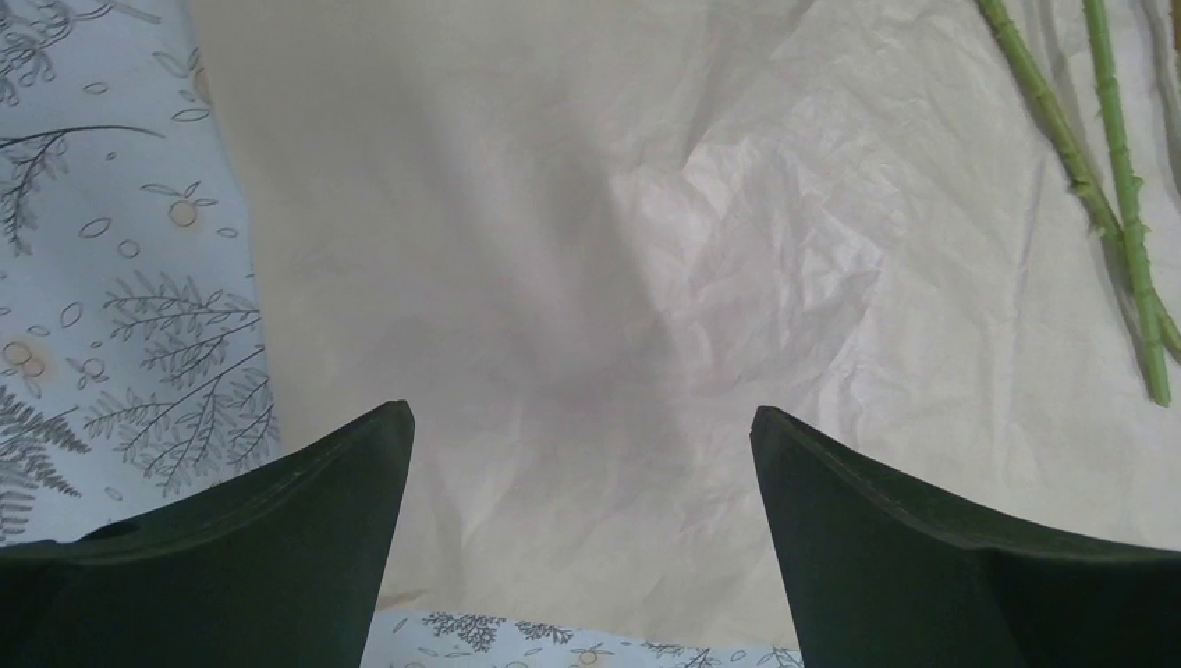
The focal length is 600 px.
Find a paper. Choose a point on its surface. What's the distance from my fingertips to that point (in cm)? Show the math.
Where the fingertips would meet: at (584, 416), depth ≈ 14.9 cm
Paper: at (637, 216), depth ≈ 19.4 cm
Forward = object depth − fingertip depth = 19.4 − 14.9 = 4.5 cm
Right of the fingertips ≈ 1.6 cm
Down from the fingertips ≈ -5.9 cm
Distance = √(forward² + right² + down²) = √(4.5² + 1.6² + (-5.9)²) = 7.6 cm
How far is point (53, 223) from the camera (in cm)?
18.8
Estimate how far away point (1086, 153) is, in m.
0.20
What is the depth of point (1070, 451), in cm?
22.5
